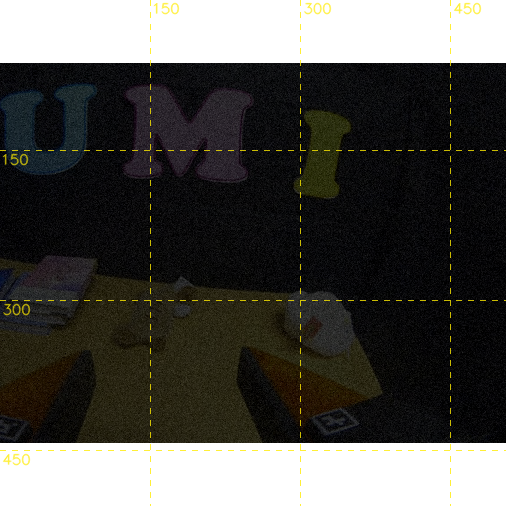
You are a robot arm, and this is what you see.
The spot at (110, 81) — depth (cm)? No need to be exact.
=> Around 63 cm
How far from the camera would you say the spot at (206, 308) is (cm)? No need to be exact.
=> Around 73 cm
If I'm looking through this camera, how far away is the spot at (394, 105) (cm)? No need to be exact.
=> Around 84 cm
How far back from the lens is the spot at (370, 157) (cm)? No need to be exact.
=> Around 89 cm
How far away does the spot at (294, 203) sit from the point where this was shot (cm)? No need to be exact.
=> Around 89 cm
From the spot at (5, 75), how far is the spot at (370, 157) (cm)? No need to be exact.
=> Around 129 cm
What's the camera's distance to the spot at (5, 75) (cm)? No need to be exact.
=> Around 52 cm
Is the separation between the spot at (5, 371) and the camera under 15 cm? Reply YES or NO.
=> NO
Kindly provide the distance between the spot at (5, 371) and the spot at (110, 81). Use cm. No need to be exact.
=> Around 91 cm
